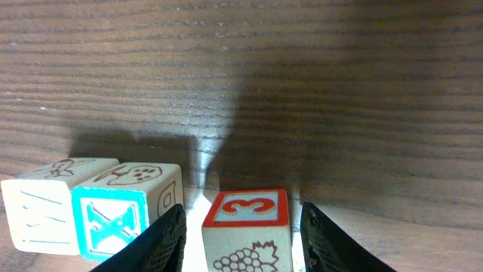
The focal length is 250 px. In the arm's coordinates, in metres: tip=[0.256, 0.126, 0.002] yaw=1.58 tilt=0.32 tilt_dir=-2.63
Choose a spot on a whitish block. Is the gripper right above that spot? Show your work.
Whitish block: at (245, 224)
Spot straight below the gripper: (238, 224)
Error right in the picture: about 0.004 m
Error up in the picture: about 0.007 m
Picture right, in the arm's axes = (cos(yaw), sin(yaw)) = (cos(1.58), sin(1.58)) = (-0.009, 1.000)
Picture up, in the arm's axes = (-sin(yaw), cos(yaw)) = (-1.000, -0.009)
Move = error right * picture right + error up * picture up = 0.004 * (-0.009, 1.000) + 0.007 * (-1.000, -0.009) = (-0.007, 0.004) m
New position = tip + move = (0.256, 0.126) + (-0.007, 0.004) = (0.249, 0.130) m
Distance to move = sqrt((-0.007)^2 + 0.004^2) = 0.008 m
Lined up (within 0.02 m)? 0.008 < 0.02, so yes
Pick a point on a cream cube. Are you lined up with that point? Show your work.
Cream cube: at (124, 197)
Spot straight below the gripper: (238, 224)
Error right in the picture: about -0.038 m
Error up in the picture: about 0.014 m
Picture right, in the arm's axes = (cos(yaw), sin(yaw)) = (cos(1.58), sin(1.58)) = (-0.009, 1.000)
Picture up, in the arm's axes = (-sin(yaw), cos(yaw)) = (-1.000, -0.009)
Move = error right * picture right + error up * picture up = -0.038 * (-0.009, 1.000) + 0.014 * (-1.000, -0.009) = (-0.014, -0.038) m
New position = tip + move = (0.256, 0.126) + (-0.014, -0.038) = (0.242, 0.088) m
Distance to move = sqrt((-0.014)^2 + (-0.038)^2) = 0.040 m
Lined up (within 0.02 m)? 0.040 >= 0.02, so no
